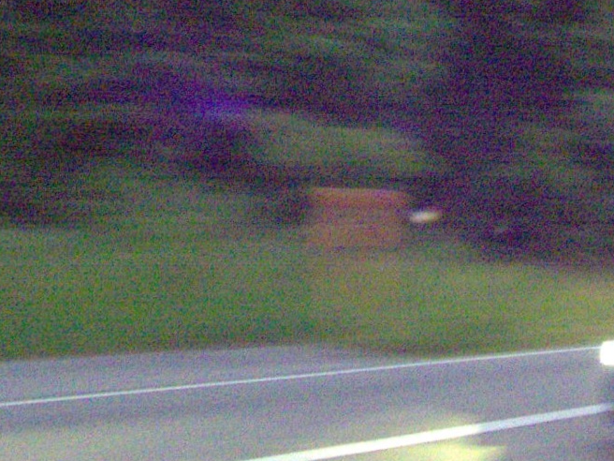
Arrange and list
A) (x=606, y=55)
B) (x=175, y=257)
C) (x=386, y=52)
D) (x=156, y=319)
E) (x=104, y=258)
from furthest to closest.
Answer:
(x=606, y=55) → (x=386, y=52) → (x=175, y=257) → (x=104, y=258) → (x=156, y=319)

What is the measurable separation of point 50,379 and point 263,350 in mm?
3114

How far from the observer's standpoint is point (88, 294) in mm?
13276

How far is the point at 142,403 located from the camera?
9.06 meters

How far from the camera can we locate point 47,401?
9433mm

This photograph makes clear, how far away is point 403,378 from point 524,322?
4.43 m

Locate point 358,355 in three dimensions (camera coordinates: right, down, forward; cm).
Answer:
(69, 158, 1231)

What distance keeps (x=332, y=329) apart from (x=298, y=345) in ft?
1.87

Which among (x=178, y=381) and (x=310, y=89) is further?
(x=310, y=89)

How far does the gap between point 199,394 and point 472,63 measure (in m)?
22.2

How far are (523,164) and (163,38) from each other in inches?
412

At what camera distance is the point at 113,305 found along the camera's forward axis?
1412 centimetres

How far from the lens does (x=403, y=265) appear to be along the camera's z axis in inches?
694

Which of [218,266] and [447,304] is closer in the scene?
[447,304]

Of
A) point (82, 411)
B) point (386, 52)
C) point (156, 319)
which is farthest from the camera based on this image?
point (386, 52)

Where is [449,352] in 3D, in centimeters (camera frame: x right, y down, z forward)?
(196, 163, 1273)

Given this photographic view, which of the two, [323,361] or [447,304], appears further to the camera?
[447,304]

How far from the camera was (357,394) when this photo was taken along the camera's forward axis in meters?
9.26

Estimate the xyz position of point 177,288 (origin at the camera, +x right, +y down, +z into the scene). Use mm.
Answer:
(-2009, 892, 15775)

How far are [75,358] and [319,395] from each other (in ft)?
14.4

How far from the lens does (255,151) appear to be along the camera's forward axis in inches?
850

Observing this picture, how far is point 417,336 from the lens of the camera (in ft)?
42.3

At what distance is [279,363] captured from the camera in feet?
39.0
